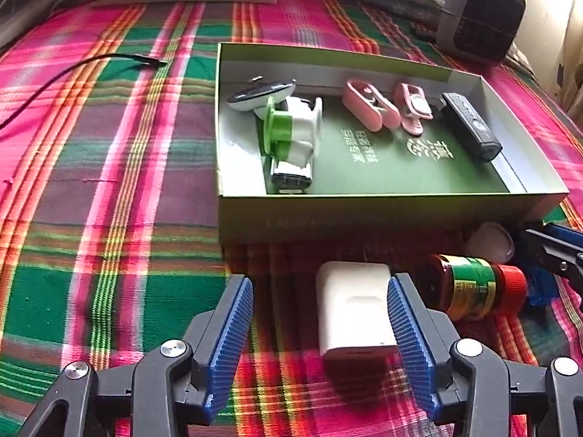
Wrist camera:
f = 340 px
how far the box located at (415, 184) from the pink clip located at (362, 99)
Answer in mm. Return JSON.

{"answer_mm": 72}

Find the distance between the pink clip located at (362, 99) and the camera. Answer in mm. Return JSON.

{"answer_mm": 237}

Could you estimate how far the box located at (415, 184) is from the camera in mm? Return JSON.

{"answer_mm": 217}

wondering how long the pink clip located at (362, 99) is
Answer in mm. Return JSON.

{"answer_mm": 48}

